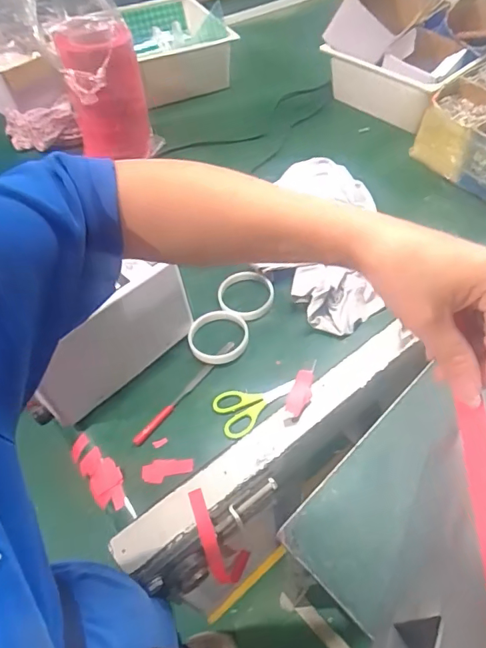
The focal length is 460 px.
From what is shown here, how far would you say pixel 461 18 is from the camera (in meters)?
0.99

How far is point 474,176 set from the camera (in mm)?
806

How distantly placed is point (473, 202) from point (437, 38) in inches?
14.34

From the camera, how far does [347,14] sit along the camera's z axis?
888 millimetres

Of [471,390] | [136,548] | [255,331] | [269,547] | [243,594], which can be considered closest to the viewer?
[471,390]

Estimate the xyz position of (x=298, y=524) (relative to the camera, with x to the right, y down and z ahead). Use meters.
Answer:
(0.065, 0.226, 0.524)

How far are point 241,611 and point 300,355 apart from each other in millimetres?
810

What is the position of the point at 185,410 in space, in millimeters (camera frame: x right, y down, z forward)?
(-70, 110, 608)

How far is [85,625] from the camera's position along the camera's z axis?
394 millimetres

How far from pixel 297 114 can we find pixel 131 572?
0.91m

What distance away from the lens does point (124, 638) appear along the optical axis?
1.314 ft

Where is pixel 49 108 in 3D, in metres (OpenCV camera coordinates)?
(-0.380, -0.432, 0.954)

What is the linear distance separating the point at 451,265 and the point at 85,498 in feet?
1.83

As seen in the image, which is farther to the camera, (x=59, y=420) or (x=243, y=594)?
(x=243, y=594)

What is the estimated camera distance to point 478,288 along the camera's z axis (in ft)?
0.70

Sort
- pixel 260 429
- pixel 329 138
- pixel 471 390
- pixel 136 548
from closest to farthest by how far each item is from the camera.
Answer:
pixel 471 390, pixel 136 548, pixel 260 429, pixel 329 138

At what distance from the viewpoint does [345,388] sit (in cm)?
60.2

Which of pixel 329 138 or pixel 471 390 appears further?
pixel 329 138

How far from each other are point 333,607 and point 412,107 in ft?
3.73

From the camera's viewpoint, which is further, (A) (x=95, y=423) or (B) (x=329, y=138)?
(B) (x=329, y=138)

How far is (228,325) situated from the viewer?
679mm

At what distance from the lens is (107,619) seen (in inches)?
16.06

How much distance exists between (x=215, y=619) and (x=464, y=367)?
112.5cm
